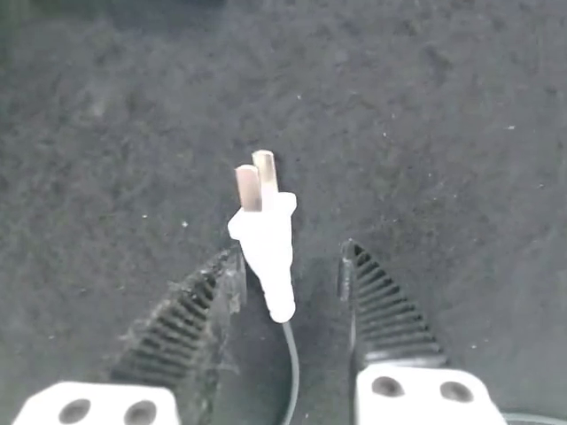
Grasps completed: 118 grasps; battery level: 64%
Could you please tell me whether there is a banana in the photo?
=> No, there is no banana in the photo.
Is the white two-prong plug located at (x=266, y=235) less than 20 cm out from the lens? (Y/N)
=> Y
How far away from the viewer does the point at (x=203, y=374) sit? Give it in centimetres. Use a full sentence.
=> The distance from the camera to the point at (x=203, y=374) is 8.8 cm.
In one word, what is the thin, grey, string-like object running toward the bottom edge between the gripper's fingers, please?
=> Cable
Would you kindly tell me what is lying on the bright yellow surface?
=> The surface is actually dark grey, and a white plug with a cord is lying on it.
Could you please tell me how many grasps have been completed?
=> 118 grasps
